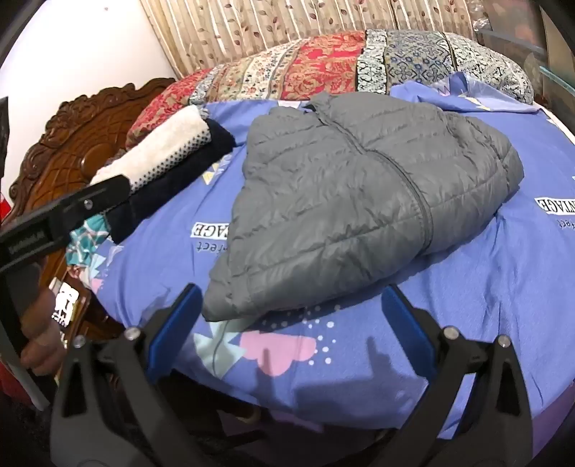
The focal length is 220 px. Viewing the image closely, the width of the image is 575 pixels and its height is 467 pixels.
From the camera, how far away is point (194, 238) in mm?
376

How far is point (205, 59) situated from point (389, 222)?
1.66 metres

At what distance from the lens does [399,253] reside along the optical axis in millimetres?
171

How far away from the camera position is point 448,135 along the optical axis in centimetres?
22.8

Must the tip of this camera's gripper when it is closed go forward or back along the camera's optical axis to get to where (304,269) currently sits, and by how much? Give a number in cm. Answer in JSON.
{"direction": "forward", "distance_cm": 4.3}

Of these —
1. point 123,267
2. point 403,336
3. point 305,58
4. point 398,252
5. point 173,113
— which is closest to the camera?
point 403,336

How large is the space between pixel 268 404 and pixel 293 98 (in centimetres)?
70.9

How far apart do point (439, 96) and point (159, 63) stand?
1.68m

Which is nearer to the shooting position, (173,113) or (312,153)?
(312,153)

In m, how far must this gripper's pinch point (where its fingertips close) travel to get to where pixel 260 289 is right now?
0.06

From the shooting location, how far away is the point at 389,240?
0.548 ft

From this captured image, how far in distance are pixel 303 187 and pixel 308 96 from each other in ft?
1.56

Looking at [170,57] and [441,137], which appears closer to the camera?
[441,137]

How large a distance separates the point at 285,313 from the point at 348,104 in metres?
0.37

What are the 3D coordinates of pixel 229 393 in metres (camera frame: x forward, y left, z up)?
(0.201, 0.073, -0.197)

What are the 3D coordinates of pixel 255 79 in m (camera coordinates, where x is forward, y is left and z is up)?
(0.644, 0.126, 0.519)

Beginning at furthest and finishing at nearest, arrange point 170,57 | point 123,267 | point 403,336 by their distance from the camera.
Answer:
point 170,57
point 123,267
point 403,336

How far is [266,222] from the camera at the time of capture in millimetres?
224

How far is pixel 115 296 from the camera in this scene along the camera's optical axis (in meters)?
0.35

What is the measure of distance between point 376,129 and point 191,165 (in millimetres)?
491

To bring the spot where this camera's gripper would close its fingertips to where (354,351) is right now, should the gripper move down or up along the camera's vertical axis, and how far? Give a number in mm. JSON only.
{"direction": "down", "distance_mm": 82}

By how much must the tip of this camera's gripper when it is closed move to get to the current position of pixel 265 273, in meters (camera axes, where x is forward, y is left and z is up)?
(0.052, 0.023, -0.002)

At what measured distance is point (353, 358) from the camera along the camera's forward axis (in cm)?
17.7

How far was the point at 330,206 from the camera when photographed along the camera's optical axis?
0.20 metres

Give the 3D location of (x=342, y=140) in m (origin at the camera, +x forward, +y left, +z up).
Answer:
(0.295, -0.073, 0.123)

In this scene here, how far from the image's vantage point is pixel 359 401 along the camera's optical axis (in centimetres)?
14.7

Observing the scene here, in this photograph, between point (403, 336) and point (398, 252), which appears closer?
point (403, 336)
